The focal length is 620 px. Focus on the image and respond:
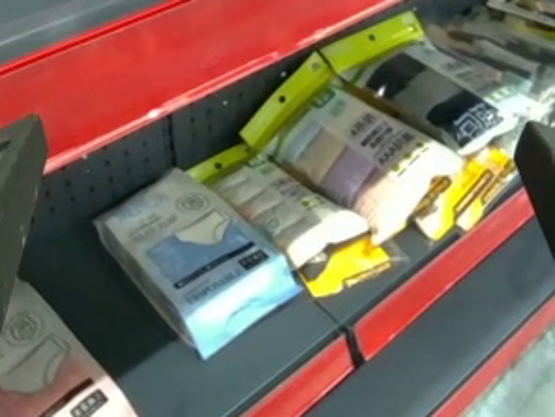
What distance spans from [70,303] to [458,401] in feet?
2.10

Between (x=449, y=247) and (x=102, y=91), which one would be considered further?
(x=449, y=247)

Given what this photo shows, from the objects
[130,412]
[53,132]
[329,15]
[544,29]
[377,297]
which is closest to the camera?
[53,132]

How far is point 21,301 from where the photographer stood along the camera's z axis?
573 mm

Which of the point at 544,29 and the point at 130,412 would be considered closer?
the point at 130,412

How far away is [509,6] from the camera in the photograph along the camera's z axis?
0.96m

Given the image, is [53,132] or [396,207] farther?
[396,207]

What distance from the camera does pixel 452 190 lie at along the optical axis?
678mm

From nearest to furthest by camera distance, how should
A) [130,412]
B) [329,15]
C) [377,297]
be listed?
[329,15], [130,412], [377,297]

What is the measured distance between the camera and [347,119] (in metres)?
0.71

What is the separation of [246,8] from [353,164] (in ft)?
1.47

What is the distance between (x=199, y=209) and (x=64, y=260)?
5.97 inches

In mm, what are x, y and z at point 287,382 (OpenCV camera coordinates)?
(8, 157, 577)

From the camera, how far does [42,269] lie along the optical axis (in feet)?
2.07

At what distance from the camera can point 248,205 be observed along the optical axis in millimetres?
666

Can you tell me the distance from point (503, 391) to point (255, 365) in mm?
695

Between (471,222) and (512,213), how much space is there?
6.3 centimetres

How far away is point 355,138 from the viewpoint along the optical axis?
0.70 meters

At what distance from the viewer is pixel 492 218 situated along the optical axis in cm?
70.6

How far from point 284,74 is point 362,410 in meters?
0.51

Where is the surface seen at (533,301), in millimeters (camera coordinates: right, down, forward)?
(432, 155, 1087)

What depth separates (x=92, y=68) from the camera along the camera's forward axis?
21.6 cm

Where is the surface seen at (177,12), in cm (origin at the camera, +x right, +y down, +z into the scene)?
(-3.9, -7.5, 22.9)
